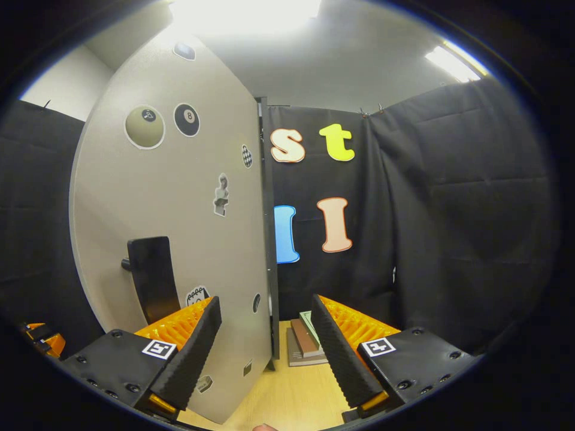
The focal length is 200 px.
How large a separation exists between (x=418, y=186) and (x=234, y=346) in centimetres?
94.6

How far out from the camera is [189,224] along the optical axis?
0.576ft

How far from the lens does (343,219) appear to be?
0.932 metres

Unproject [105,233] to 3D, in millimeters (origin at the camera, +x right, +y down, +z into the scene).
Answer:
(-123, 13, 84)

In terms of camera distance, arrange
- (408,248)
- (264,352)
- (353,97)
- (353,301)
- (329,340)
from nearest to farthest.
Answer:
(329,340)
(264,352)
(408,248)
(353,301)
(353,97)

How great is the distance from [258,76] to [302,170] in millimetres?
981

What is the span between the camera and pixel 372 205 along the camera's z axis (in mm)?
934

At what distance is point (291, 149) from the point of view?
92.9cm

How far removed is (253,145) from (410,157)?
2.655 feet

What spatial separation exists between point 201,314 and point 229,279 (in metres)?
0.136

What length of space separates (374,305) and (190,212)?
1057 mm

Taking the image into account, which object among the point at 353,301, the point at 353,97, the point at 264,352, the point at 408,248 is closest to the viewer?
the point at 264,352

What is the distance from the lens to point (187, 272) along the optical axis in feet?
0.537

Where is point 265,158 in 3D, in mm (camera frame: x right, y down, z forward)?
(-46, -139, 394)

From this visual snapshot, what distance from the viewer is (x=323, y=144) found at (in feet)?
3.173

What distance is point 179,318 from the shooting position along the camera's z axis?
0.094 meters

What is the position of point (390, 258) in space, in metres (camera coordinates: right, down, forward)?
(0.524, 0.240, 0.840)

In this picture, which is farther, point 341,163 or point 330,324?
point 341,163

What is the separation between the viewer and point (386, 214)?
0.886 m

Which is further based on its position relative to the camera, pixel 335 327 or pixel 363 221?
pixel 363 221

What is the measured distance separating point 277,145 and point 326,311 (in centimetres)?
93.4

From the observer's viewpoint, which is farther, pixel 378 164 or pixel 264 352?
pixel 378 164

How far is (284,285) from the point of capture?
33.22 inches
